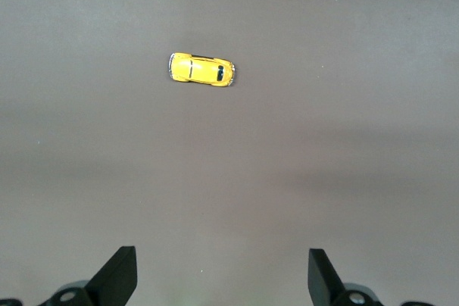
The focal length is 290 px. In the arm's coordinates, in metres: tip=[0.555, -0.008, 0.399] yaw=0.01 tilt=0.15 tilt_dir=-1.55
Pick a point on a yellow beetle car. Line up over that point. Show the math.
Yellow beetle car: pixel (187, 67)
Spot straight below the gripper: (235, 123)
Error right in the picture ≈ -0.079 m
Error up in the picture ≈ 0.103 m
Picture right, in the arm's axes = (cos(yaw), sin(yaw)) = (cos(0.01), sin(0.01)) = (1.000, 0.010)
Picture up, in the arm's axes = (-sin(yaw), cos(yaw)) = (-0.010, 1.000)
Move = error right × picture right + error up × picture up = -0.079 × (1.000, 0.010) + 0.103 × (-0.010, 1.000) = (-0.080, 0.102) m
New position = tip + move = (0.555, -0.008) + (-0.080, 0.102) = (0.475, 0.094) m
Length of the move = √((-0.080)² + 0.102²) = 0.130 m
Lined up before the move (within 0.02 m)? 0.130 ≥ 0.02, so no
